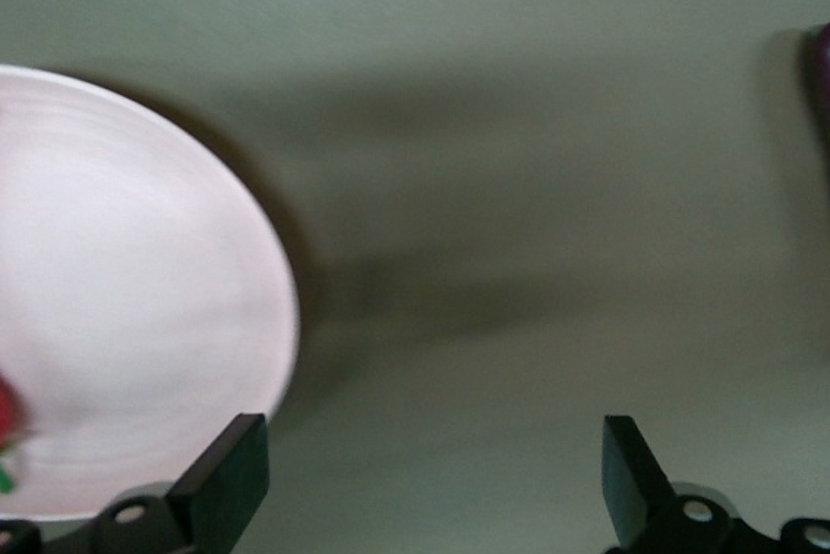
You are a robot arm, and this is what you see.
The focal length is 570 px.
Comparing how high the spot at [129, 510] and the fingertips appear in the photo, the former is lower.
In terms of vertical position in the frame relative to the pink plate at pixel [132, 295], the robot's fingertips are further down.
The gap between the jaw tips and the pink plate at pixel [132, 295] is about 16.5 centimeters.
